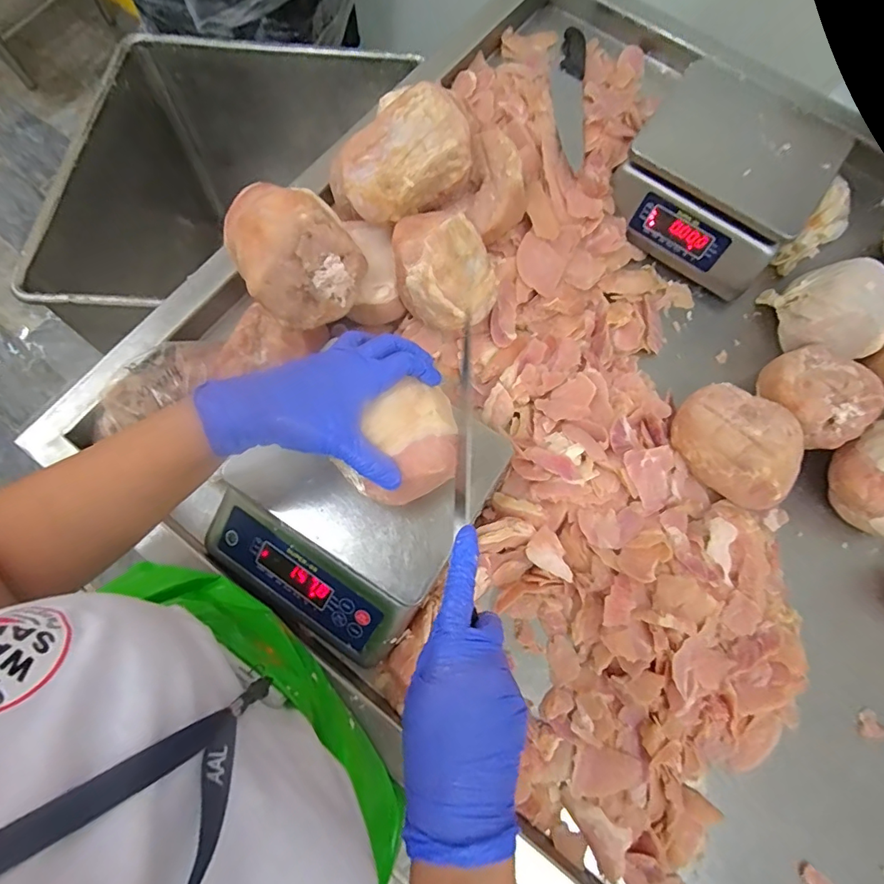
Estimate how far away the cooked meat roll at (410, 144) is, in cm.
52.3
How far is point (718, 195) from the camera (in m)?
0.585
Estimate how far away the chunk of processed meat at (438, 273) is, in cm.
55.2
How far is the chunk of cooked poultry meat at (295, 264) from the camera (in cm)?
49.9
